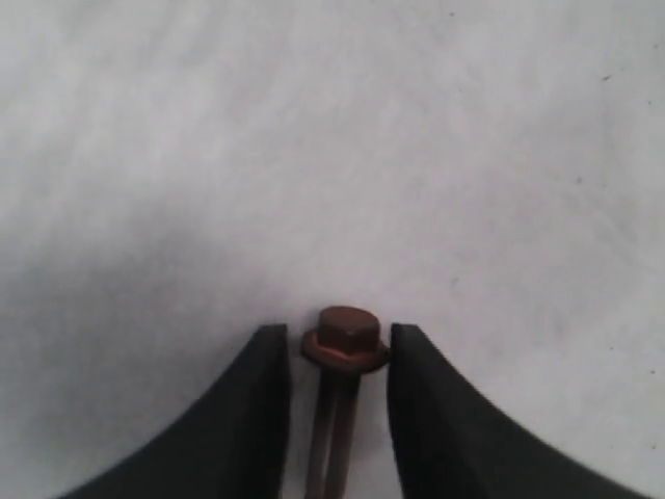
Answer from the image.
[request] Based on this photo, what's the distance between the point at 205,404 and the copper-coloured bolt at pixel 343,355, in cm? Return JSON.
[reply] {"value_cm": 3.8}
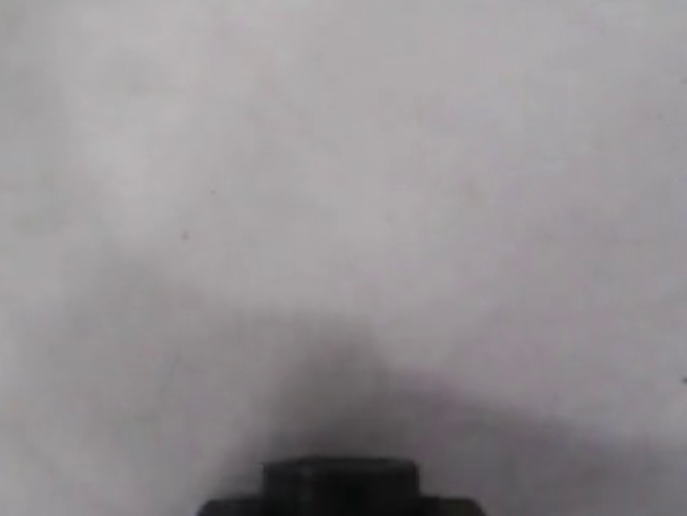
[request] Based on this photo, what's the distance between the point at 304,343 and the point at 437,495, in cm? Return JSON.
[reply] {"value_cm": 2.5}
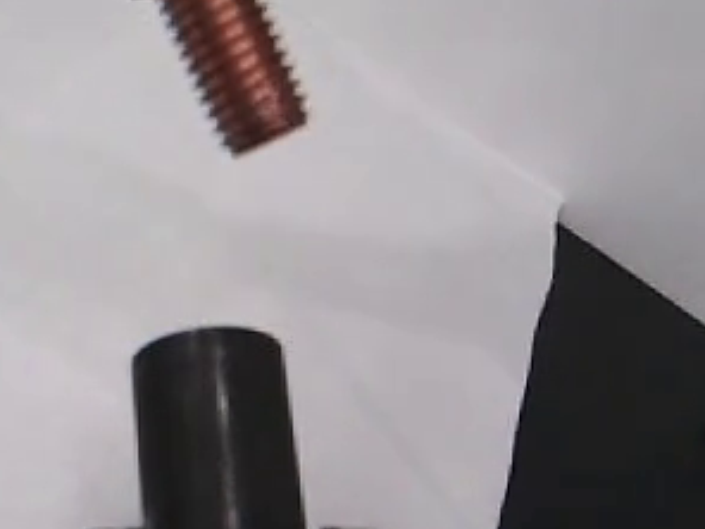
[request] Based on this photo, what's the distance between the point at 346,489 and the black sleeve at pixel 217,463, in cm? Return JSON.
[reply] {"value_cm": 40.7}
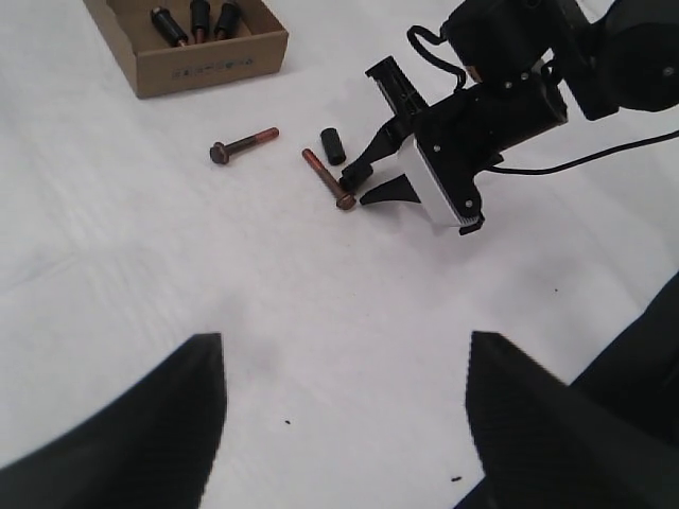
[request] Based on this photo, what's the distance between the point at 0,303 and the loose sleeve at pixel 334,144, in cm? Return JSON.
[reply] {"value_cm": 30.7}
